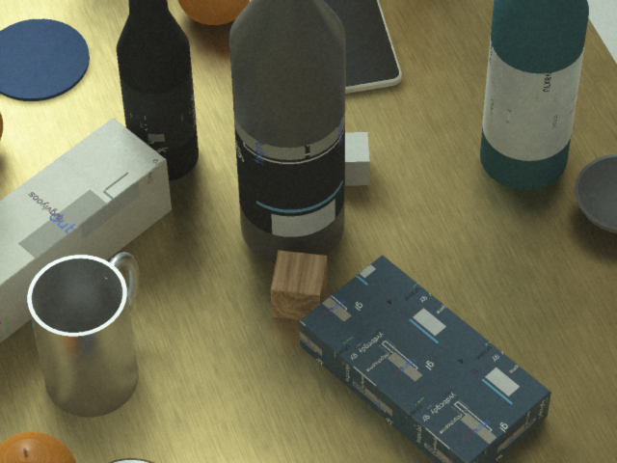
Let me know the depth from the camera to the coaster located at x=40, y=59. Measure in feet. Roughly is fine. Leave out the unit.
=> 6
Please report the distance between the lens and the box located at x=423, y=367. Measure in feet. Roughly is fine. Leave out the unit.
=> 5
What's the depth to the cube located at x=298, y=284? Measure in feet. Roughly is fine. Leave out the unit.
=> 5
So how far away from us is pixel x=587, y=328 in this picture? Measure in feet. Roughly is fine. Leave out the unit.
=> 5
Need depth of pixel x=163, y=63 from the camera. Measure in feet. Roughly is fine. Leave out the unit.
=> 5
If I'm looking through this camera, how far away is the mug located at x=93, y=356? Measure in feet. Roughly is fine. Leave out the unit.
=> 5
